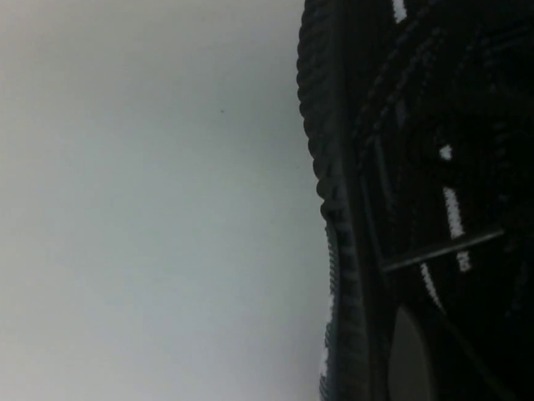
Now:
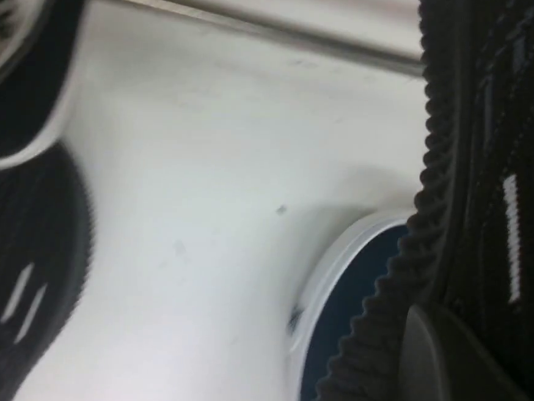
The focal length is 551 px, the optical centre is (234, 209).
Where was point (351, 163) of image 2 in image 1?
out of view
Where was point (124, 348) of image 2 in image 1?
out of view
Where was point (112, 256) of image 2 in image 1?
out of view
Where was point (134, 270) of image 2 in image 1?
out of view
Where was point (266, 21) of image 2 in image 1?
out of view
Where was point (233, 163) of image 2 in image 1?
out of view
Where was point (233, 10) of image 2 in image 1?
out of view
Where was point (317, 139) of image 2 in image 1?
out of view
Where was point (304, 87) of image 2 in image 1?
out of view
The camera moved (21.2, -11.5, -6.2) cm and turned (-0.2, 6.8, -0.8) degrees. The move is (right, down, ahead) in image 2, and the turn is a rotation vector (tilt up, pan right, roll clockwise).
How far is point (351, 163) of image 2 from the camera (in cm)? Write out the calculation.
In image 1: out of view, so can't triangulate
Depth by eye ≈ 32.4 cm
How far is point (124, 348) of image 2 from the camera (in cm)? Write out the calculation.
In image 1: out of view, so can't triangulate
Depth by eye ≈ 30.7 cm
